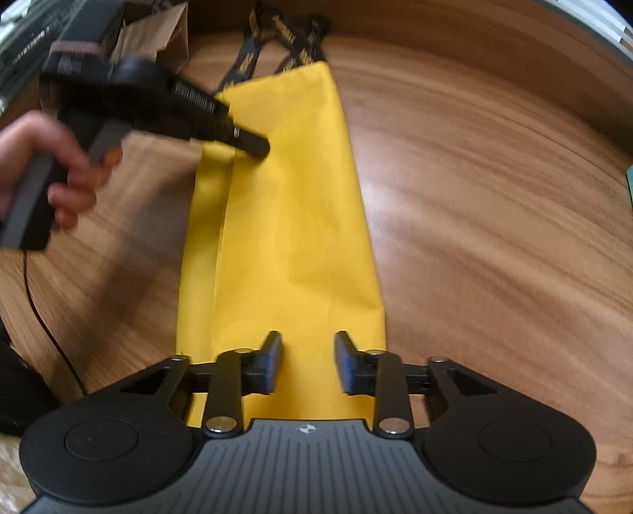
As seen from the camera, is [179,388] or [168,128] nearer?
[179,388]

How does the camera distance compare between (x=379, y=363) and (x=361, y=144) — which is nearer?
(x=379, y=363)

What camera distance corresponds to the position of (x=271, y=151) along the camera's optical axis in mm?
252

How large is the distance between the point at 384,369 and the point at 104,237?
31.9 centimetres

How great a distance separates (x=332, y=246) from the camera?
0.211m

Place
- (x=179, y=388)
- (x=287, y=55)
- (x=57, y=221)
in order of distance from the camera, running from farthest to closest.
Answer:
1. (x=287, y=55)
2. (x=57, y=221)
3. (x=179, y=388)

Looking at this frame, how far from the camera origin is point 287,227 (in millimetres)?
225

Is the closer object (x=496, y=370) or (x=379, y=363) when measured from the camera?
(x=379, y=363)

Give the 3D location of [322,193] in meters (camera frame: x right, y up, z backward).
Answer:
(0.012, 0.059, -0.225)

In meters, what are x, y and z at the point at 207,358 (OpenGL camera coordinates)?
(-0.075, -0.068, -0.206)

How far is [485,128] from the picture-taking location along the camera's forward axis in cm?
25.1

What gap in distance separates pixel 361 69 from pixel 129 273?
35.5 centimetres

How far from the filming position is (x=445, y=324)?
0.205m

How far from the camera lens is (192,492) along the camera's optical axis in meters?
0.035

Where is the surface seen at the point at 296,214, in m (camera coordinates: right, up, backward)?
(-0.008, 0.043, -0.228)

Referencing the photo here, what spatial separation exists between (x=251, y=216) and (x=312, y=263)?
0.219ft

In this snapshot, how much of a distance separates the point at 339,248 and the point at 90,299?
25.9cm

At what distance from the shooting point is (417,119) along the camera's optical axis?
0.266m

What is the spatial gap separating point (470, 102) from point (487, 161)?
91 millimetres

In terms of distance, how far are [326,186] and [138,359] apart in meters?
0.220

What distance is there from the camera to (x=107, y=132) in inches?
5.59

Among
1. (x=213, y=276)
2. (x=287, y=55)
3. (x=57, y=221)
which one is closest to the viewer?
(x=57, y=221)

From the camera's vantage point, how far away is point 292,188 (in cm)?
23.6
